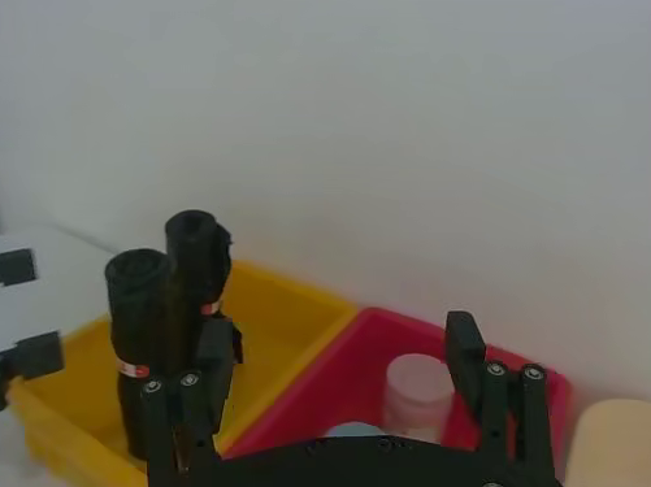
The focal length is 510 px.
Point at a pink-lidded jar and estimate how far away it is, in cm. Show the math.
Location: (417, 387)
Edges: (386, 391), (451, 402)
Apparent size = √((451 - 386)² + (402 - 391)²) = 66 px
Actual size ≈ 4.6 cm
Distance = focal length × actual size / apparent size = 510 × 4.6 / 66 = 35.5 cm
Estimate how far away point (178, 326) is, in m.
0.365
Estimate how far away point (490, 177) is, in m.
0.390
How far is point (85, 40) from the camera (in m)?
0.568
